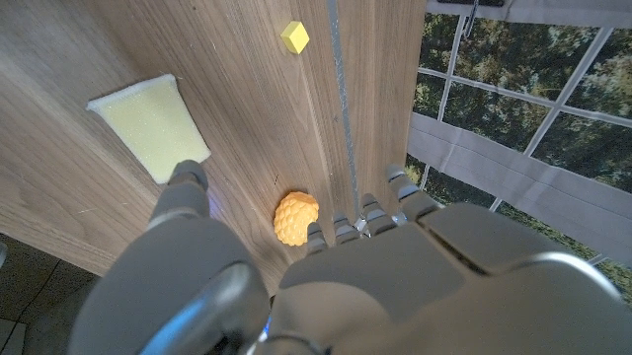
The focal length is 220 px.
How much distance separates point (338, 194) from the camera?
59.1cm

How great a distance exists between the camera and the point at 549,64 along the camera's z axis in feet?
1.215

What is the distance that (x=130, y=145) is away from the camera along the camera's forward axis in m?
0.244

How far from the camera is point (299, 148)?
42.7 cm

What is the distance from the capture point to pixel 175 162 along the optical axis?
278mm

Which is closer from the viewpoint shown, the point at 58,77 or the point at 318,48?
the point at 58,77

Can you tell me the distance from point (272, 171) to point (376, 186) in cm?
42.5

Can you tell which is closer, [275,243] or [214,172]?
[214,172]

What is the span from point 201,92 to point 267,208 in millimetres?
231

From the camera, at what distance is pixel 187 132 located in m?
0.271

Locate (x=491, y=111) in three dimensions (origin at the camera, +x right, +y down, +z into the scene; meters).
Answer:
(0.396, -0.143, 0.483)

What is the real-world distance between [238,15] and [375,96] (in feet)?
1.094

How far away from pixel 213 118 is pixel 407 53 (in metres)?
0.453

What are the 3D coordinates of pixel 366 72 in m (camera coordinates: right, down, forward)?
(0.114, -0.208, 0.450)

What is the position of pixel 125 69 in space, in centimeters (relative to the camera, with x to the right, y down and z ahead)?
(-18.9, -10.7, 22.5)

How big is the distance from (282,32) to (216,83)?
0.114 metres

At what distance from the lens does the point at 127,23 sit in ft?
0.695

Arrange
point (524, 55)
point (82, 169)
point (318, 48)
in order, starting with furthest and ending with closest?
point (524, 55) → point (318, 48) → point (82, 169)

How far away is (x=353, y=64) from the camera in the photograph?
416 millimetres

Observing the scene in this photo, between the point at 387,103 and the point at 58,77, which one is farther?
the point at 387,103

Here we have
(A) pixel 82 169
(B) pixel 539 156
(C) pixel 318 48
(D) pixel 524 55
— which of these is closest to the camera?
(A) pixel 82 169

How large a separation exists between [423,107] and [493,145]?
18.7 centimetres

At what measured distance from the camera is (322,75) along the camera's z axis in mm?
382
